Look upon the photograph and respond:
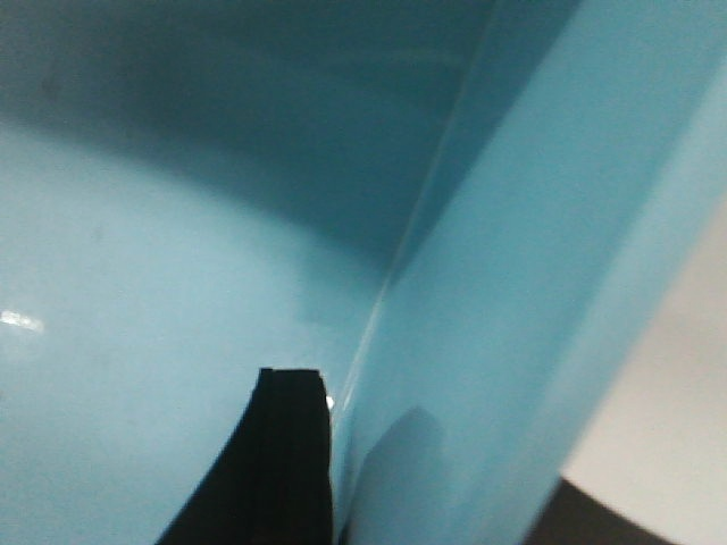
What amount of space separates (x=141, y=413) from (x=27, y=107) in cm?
9.2

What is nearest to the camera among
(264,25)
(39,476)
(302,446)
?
(302,446)

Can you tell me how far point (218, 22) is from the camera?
0.137 meters

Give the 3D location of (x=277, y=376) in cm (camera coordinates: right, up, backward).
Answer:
(-1.6, -2.3, -10.6)

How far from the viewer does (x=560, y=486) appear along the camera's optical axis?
0.078 metres

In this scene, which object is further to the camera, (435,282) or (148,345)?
(148,345)

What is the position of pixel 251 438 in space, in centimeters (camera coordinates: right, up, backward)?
(-1.7, -2.9, -8.8)

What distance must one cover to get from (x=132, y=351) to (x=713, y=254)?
16.4 centimetres

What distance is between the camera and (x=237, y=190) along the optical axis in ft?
0.510

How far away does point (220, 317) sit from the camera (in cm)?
16.4

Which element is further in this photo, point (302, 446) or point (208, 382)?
point (208, 382)

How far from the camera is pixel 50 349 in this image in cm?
16.6

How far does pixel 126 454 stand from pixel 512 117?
5.79 inches

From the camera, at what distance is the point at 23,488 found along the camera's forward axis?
6.12 inches

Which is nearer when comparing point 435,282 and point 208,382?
point 435,282

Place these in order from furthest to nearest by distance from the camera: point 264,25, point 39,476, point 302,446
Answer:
point 39,476, point 264,25, point 302,446

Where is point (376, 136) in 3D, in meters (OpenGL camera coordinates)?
(0.004, 0.031, -0.146)

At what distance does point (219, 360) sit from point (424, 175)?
80 mm

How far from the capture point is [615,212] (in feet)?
0.175

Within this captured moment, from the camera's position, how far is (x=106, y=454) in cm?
16.8

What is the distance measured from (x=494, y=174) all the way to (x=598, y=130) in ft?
0.106

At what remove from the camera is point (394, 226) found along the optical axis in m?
0.148
